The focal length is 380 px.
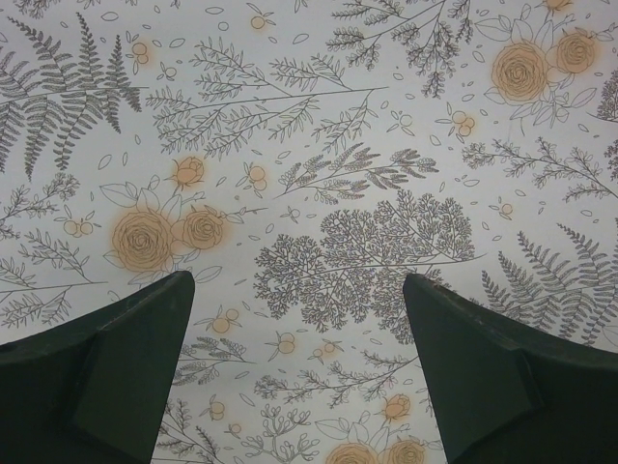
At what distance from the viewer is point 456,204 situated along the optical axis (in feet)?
0.86

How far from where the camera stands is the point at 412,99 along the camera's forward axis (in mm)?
254

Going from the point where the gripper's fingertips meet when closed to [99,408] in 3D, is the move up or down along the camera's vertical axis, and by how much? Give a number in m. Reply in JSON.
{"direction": "down", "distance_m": 0.020}

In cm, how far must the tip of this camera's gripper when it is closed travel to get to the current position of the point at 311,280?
11.4

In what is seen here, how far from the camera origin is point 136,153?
0.818ft

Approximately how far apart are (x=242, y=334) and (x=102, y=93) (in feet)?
0.61

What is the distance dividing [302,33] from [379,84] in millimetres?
60

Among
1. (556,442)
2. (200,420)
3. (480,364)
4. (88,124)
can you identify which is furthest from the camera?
(200,420)

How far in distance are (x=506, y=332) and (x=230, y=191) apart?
0.654 ft

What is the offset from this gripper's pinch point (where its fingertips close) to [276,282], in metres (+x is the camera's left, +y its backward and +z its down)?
(0.016, -0.112, 0.014)

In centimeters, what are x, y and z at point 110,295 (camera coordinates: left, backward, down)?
(13.0, -25.7, 4.1)

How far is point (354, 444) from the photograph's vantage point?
274mm

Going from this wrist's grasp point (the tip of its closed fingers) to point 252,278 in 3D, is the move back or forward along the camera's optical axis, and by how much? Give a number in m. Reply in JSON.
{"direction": "forward", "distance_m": 0.111}

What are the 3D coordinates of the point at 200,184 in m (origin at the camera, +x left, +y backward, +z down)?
(0.067, -0.253, -0.034)

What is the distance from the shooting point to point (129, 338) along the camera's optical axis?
0.319 ft

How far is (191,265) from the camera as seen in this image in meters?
0.26

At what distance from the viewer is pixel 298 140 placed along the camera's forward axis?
0.25 m

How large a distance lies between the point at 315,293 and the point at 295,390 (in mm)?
71

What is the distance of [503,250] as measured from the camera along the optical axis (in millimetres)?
266

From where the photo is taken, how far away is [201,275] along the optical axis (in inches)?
10.17

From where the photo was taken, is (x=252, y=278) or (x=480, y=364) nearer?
(x=480, y=364)

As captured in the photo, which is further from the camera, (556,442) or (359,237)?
(359,237)

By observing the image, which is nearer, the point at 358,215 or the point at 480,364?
the point at 480,364

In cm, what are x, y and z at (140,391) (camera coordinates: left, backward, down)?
(4.4, -10.4, 4.3)

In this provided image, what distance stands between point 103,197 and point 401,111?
207 millimetres

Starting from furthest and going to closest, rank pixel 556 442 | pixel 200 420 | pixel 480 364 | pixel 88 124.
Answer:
pixel 200 420 > pixel 88 124 > pixel 480 364 > pixel 556 442

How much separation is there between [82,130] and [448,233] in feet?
0.84
